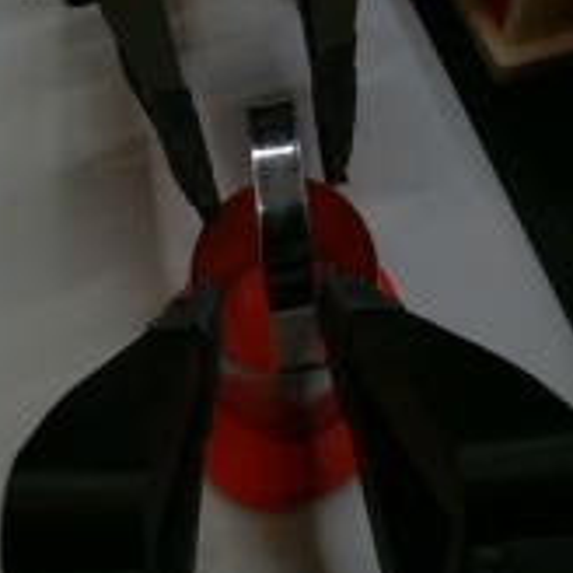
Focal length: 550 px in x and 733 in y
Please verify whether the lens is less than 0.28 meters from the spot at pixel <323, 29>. yep
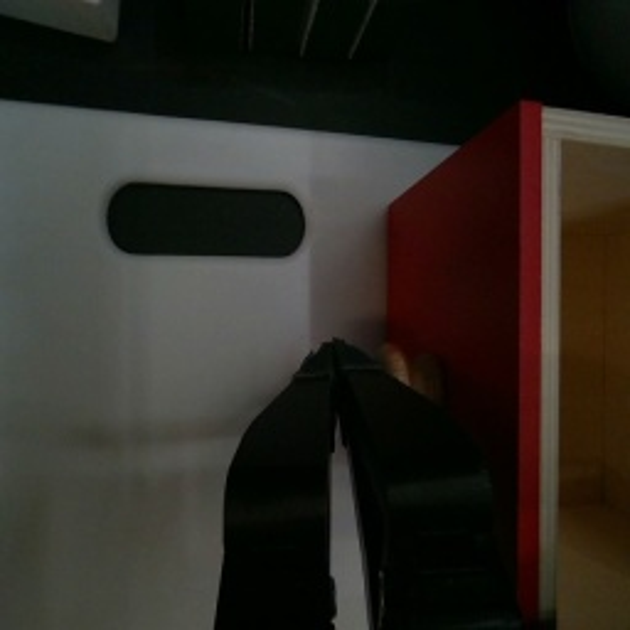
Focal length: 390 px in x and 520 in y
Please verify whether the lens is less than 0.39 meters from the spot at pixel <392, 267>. yep
